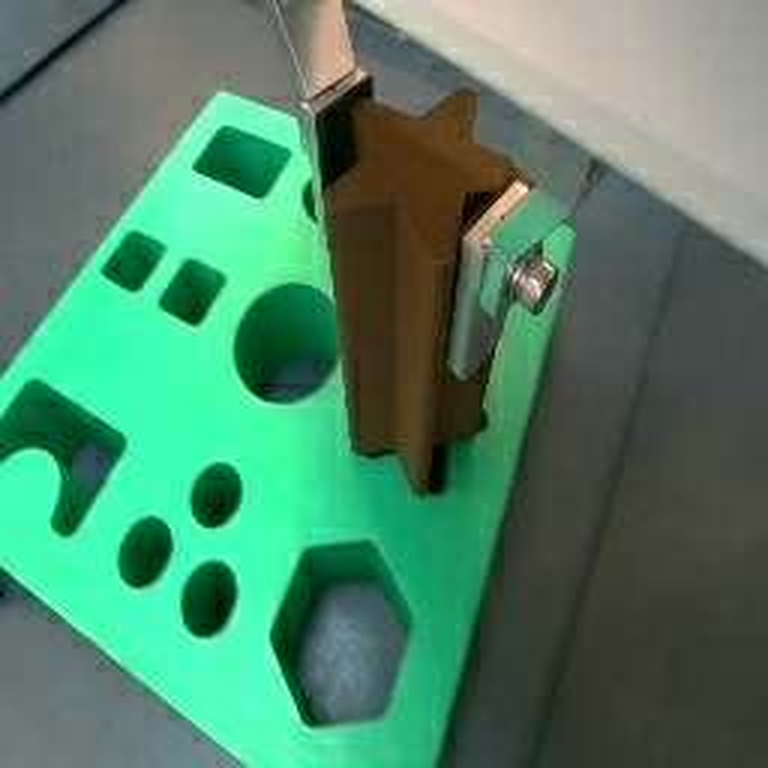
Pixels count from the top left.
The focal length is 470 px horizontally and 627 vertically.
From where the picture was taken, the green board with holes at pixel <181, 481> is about 0.198 meters away.
